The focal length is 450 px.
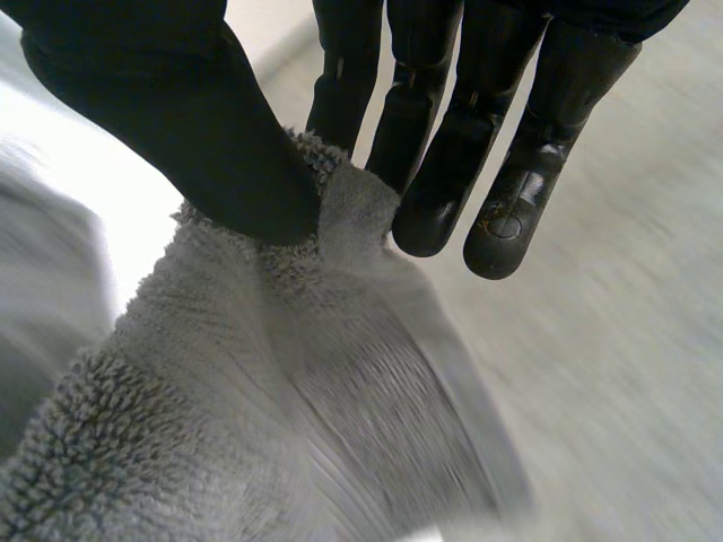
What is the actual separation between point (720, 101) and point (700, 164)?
8.3 centimetres

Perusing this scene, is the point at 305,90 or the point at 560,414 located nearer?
the point at 560,414

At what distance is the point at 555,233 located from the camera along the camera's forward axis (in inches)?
22.83

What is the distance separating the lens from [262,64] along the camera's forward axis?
2.848 feet

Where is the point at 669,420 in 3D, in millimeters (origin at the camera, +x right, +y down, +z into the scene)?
(344, 169, 486)

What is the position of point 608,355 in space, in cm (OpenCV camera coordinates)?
(29.7, 10.4, 52.4)

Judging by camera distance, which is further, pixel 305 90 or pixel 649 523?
pixel 305 90

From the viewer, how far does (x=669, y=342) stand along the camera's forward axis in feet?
1.646

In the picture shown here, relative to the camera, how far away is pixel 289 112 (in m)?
0.821

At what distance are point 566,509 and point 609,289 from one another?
26.2 centimetres

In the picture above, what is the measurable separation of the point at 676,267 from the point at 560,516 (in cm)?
31.9

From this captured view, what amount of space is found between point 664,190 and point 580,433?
31.1cm

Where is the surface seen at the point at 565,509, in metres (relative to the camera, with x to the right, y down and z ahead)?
(0.239, 0.279, 0.506)

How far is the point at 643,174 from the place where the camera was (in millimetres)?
552

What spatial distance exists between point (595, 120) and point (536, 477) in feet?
1.519

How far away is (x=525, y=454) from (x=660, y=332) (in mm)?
211

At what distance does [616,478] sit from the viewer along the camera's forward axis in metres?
0.494

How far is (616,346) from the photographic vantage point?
52.2 centimetres

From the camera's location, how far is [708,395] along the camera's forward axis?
0.477 meters

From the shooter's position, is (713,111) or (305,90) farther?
(305,90)

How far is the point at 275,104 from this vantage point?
2.758 ft
